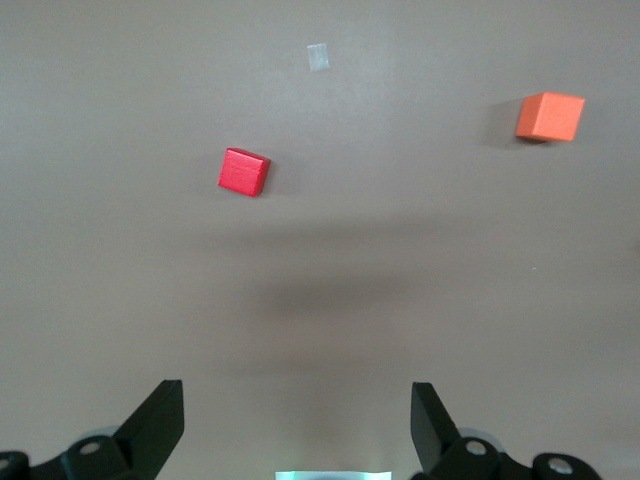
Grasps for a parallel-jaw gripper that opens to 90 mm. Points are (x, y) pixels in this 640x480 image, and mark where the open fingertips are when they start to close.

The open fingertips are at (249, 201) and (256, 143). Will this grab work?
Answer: Yes

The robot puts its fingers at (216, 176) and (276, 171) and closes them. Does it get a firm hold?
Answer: Yes

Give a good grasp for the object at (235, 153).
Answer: [[220, 162], [272, 179]]

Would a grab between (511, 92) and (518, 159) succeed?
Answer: No

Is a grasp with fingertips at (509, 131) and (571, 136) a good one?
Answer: Yes

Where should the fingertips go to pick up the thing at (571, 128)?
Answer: [[538, 87], [543, 147]]

